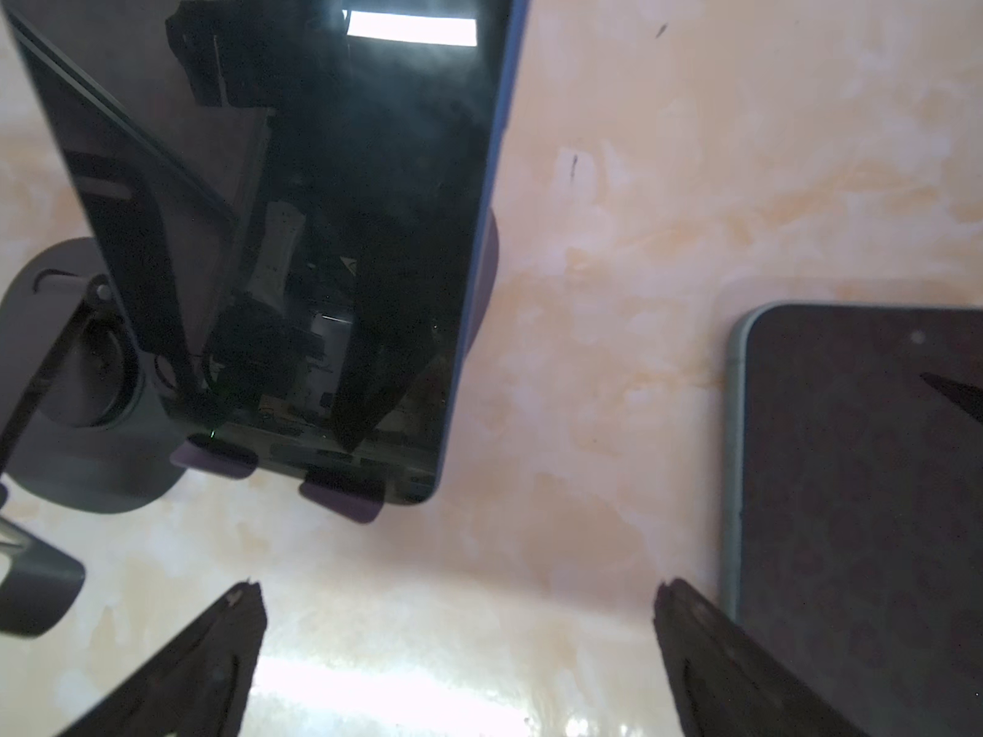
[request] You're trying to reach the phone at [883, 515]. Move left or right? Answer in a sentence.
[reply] The side of the gripper that the phone at [883, 515] is on is the right.
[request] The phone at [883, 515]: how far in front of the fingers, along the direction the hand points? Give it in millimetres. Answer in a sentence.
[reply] For the fingertips to be even with the phone at [883, 515], the arm must advance 16 millimetres.
